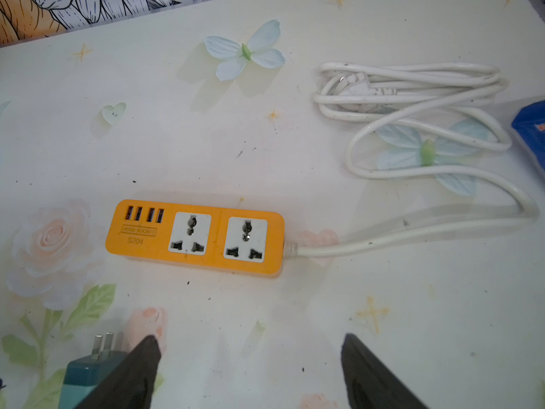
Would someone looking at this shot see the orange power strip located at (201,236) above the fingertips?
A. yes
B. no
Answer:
A.
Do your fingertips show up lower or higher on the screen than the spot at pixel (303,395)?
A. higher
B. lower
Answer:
A.
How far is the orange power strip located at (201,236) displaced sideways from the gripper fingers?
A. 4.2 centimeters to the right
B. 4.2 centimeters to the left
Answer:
B.
